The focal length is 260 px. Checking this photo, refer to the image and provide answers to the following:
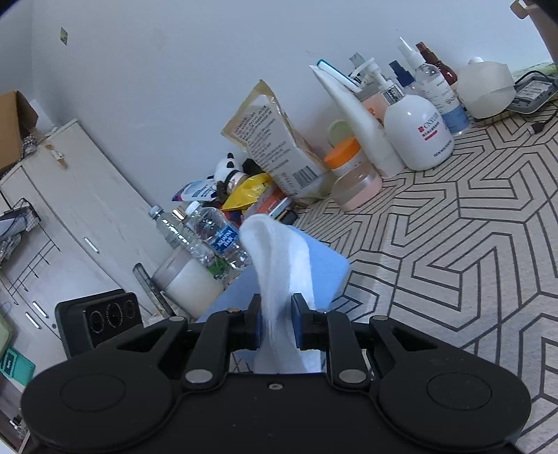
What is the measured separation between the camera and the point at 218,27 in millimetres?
412

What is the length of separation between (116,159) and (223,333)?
1.225 meters

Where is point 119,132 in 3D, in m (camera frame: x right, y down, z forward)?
(-0.623, -0.443, 0.843)

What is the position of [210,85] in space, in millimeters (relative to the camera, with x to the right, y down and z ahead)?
(-160, -389, 542)

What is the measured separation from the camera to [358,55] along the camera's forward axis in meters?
0.269

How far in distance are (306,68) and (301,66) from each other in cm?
1.2

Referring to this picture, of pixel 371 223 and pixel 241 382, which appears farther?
pixel 371 223

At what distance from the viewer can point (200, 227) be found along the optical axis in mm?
463

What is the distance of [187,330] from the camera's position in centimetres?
8.8

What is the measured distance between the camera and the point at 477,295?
0.400 ft

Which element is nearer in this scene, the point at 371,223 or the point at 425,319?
the point at 425,319

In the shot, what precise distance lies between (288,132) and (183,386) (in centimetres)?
39.7

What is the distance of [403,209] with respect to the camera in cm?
25.0

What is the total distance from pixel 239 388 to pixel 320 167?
15.77 inches

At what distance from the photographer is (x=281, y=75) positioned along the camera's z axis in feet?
1.471

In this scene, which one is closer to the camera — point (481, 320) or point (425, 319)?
point (481, 320)

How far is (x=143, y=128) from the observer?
0.766m
